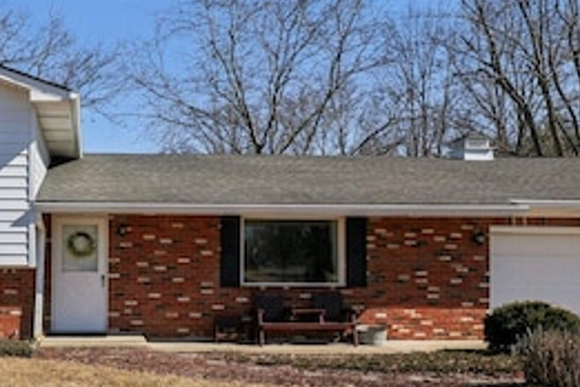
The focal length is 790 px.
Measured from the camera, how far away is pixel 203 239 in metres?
13.4

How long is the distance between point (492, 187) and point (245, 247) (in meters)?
4.77

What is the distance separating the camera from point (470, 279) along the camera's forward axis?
1451 centimetres

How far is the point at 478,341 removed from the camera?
14220 millimetres

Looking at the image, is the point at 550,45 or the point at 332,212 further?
the point at 550,45

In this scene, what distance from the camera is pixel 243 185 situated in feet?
46.6

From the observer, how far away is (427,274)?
14.3 m

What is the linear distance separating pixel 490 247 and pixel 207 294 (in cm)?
507

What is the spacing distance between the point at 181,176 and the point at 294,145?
12.7 m

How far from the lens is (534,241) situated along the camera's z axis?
1499 cm

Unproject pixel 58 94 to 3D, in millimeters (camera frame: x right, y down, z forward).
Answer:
(-3373, -1453, 11153)

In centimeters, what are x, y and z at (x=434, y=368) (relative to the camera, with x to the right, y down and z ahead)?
(183, 229, 1084)

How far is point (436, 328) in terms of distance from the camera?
14.3 meters

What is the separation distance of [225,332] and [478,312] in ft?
14.6

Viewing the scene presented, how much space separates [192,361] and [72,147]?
5.93 metres

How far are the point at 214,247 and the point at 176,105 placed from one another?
1414 centimetres

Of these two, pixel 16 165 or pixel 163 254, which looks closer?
pixel 16 165

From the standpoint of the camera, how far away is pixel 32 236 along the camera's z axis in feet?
36.7

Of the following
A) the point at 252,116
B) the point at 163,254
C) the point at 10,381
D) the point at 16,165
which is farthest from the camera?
the point at 252,116

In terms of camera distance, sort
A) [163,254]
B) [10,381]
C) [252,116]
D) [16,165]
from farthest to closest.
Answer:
[252,116] > [163,254] > [16,165] > [10,381]

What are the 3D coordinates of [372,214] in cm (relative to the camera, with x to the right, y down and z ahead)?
(129, 36, 1354)

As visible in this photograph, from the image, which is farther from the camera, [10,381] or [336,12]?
[336,12]

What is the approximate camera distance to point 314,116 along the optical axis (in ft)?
88.7
